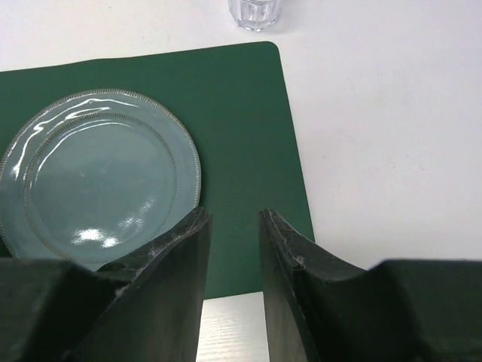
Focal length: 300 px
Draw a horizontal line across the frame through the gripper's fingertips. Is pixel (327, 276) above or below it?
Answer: Below.
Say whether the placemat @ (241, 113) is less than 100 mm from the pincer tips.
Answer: No.
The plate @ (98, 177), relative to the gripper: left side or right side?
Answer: Left.
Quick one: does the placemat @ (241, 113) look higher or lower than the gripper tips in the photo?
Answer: Higher.
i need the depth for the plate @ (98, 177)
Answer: 329 mm.
